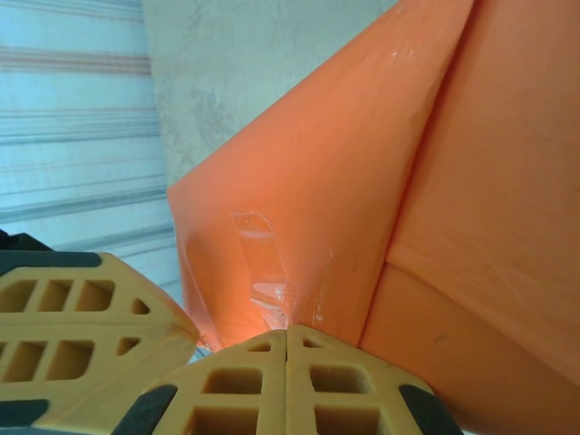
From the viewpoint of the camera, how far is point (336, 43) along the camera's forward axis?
10.26 inches

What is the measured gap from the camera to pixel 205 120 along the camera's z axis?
1.510ft

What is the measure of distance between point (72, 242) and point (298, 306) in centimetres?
62.1

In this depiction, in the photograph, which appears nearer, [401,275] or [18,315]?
[401,275]

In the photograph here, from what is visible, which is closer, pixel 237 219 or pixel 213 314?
pixel 237 219

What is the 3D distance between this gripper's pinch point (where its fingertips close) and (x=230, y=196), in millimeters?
46

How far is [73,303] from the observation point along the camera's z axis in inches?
4.15

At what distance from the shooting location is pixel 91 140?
58.9 centimetres

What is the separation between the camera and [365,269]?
0.073 meters

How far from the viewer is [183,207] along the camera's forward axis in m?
0.140

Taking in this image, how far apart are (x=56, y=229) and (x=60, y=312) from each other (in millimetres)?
560

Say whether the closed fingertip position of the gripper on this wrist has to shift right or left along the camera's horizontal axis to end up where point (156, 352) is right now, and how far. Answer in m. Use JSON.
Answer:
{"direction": "left", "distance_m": 0.038}

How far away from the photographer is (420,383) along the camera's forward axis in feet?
0.213

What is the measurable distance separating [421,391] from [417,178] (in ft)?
0.124

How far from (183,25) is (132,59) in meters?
0.198

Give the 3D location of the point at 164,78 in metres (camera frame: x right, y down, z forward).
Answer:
(-0.190, -0.211, 0.548)

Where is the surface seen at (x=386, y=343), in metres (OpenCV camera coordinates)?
(0.020, 0.026, 0.073)

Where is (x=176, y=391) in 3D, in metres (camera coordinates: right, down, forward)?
(-0.020, 0.031, 0.062)

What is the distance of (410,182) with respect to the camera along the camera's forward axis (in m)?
0.066

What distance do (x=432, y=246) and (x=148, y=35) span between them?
2.093 feet

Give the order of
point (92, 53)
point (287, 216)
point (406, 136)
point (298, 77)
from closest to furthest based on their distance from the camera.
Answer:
point (406, 136) → point (287, 216) → point (298, 77) → point (92, 53)

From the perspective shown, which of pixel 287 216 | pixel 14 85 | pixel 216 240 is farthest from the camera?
pixel 14 85

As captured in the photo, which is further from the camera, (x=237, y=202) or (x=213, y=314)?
(x=213, y=314)

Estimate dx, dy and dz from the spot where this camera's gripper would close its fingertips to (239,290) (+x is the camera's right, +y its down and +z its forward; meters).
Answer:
(-0.016, -0.010, 0.020)

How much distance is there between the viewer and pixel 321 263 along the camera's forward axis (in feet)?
0.273

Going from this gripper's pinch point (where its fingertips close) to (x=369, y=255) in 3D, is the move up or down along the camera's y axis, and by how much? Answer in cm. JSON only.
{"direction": "up", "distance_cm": 2.6}

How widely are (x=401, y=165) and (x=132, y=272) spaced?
0.090 meters
